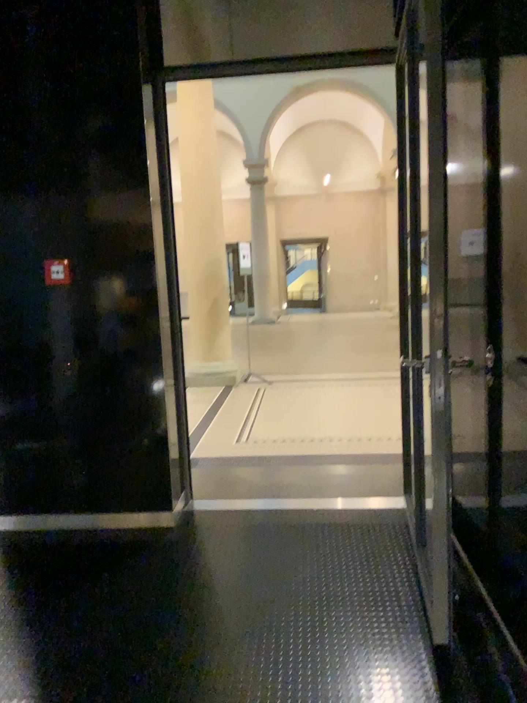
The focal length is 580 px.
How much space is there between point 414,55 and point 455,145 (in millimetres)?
434

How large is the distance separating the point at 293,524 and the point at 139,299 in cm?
151

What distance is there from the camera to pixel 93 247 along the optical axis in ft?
10.3

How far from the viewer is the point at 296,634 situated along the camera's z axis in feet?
7.65

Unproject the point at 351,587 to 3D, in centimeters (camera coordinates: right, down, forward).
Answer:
(40, 110, 263)

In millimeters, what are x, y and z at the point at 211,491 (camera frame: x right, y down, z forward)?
(-337, 975, 3859)

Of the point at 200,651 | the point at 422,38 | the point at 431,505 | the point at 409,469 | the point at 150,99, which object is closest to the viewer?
the point at 431,505

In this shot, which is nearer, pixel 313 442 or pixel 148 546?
pixel 148 546

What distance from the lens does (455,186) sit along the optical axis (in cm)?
262

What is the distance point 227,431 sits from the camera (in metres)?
4.93

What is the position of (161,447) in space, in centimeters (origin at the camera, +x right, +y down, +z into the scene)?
(-56, 58, 327)

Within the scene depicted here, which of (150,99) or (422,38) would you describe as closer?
(422,38)

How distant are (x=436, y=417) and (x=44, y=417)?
7.37ft

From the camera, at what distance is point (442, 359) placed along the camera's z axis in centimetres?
202

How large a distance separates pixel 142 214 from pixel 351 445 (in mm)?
2416

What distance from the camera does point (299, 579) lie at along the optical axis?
107 inches

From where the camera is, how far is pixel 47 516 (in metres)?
3.36

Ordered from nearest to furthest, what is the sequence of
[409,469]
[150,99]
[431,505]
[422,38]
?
1. [431,505]
2. [422,38]
3. [150,99]
4. [409,469]

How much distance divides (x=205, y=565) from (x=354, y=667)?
0.96 m

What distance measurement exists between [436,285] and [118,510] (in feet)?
7.50

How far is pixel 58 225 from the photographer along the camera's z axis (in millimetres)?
3123

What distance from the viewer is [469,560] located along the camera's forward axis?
2.69 metres

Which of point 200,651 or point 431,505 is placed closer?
point 431,505
